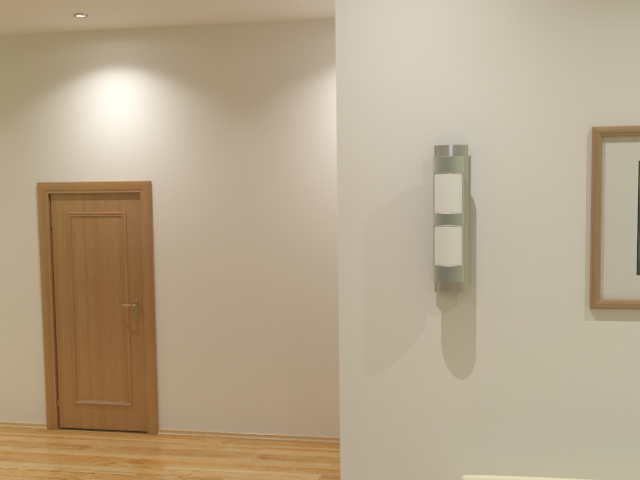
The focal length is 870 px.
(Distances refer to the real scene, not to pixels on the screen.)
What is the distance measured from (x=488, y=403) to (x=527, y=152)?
3.31 feet

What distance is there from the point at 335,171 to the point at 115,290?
2142 mm

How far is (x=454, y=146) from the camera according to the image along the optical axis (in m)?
3.39

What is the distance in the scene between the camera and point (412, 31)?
11.4ft

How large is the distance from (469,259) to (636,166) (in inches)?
28.7

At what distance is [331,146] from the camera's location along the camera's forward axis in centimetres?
687

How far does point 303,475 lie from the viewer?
20.0 feet

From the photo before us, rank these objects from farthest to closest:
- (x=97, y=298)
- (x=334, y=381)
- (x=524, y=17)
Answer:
1. (x=97, y=298)
2. (x=334, y=381)
3. (x=524, y=17)

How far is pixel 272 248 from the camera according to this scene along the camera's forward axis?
7032 mm

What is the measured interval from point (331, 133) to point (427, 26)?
11.3 feet

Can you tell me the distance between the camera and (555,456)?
3.36 metres

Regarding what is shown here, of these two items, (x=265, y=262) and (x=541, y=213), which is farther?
(x=265, y=262)

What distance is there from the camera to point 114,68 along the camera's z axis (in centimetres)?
734

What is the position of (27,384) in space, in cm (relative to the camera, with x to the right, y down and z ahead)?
(-252, 125, 768)

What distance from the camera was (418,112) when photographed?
136 inches

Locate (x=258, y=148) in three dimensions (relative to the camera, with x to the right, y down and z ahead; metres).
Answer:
(-0.48, -0.72, 7.04)

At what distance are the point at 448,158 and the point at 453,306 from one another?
599 millimetres

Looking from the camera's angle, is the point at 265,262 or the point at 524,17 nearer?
the point at 524,17

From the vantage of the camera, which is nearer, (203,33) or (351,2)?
(351,2)

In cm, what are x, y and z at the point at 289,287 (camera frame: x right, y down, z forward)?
(-25, 38, 701)

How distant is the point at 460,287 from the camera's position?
341 cm

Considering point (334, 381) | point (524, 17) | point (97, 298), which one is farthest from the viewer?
point (97, 298)

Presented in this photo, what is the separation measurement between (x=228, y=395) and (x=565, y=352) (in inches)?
169
